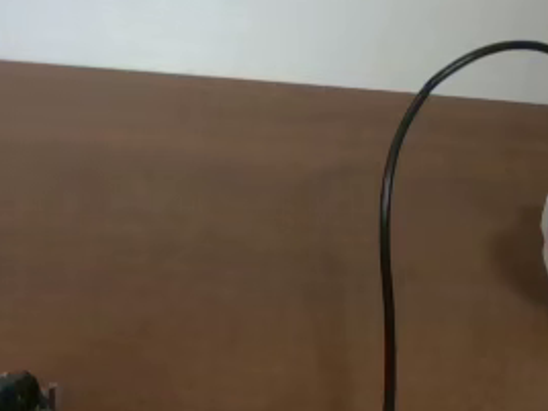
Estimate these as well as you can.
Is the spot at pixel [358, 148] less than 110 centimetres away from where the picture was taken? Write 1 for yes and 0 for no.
1
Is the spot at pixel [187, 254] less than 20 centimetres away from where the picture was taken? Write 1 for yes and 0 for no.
0
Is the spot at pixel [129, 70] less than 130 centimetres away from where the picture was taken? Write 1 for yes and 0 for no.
1
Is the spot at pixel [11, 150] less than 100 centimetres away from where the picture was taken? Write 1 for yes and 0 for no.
1
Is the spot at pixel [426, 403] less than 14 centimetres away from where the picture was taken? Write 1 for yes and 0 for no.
0
